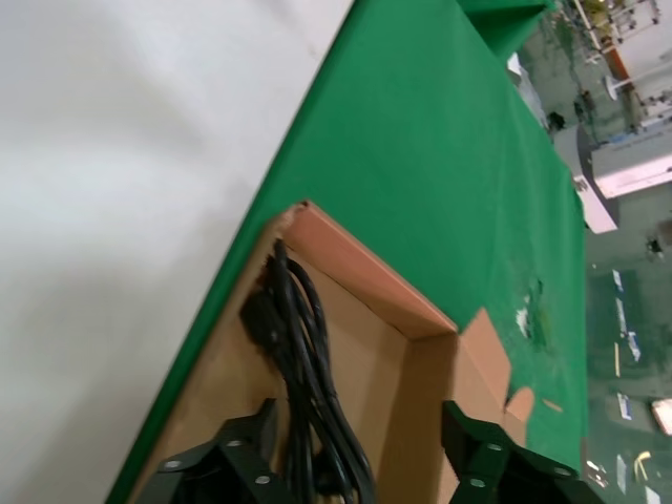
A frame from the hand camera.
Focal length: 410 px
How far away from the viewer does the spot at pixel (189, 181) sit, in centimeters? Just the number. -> 26.5
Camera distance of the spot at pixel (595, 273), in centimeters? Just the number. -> 316.5
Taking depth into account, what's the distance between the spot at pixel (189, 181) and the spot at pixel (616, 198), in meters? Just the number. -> 3.415
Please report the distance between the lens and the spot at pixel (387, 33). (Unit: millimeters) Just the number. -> 477
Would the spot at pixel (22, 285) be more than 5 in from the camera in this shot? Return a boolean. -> true
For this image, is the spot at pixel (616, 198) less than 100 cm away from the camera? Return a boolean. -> false
